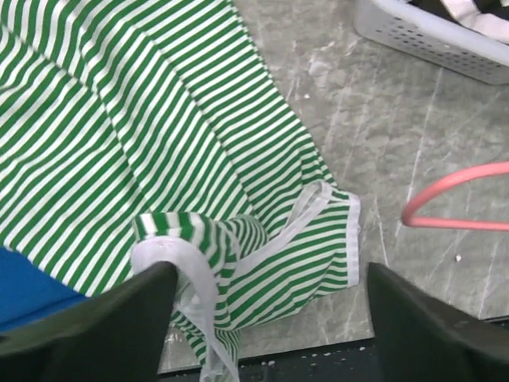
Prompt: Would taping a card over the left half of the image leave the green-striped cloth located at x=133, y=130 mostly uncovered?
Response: no

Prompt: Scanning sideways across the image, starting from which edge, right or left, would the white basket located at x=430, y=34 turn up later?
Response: left

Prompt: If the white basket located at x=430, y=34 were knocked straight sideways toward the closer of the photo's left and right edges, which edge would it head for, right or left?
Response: right

